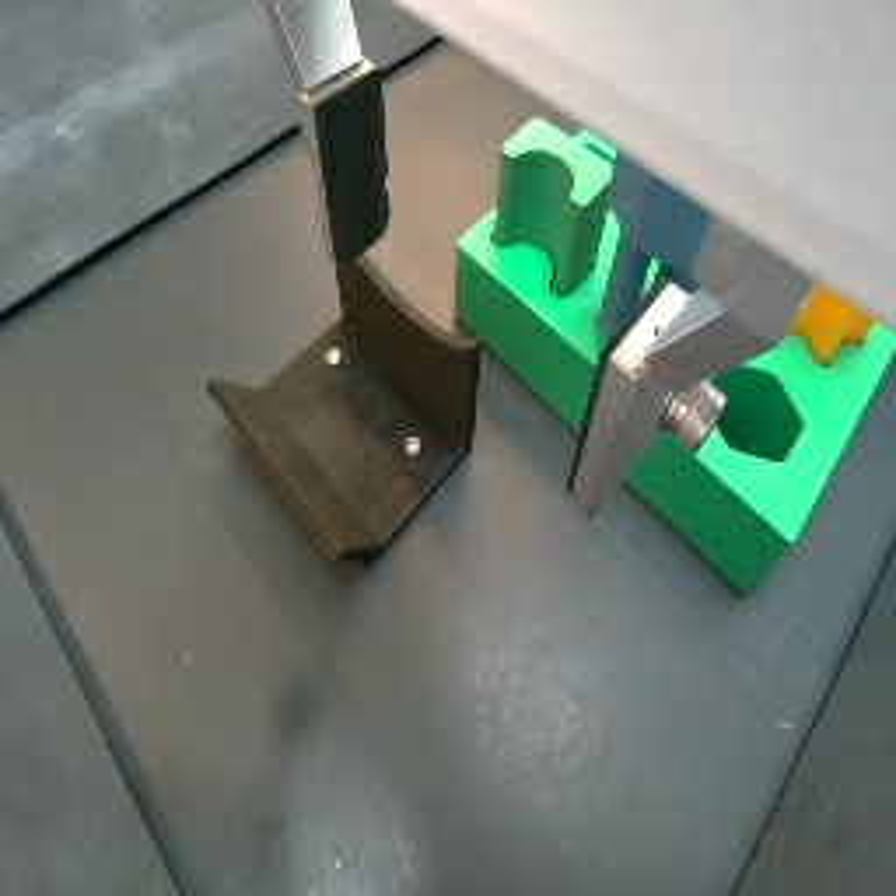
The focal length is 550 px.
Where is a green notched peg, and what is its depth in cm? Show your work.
Location: (551, 194)
Edges: (497, 198), (604, 216)
Apparent size = sqrt((604 - 497)^2 + (216 - 198)^2) = 109 px
Physical size ≈ 6.4 cm
Distance = focal length * physical size / apparent size = 550 * 6.4 / 109 = 32.3 cm
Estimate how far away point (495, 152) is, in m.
0.477
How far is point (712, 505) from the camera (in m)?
0.292
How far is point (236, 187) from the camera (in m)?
0.454
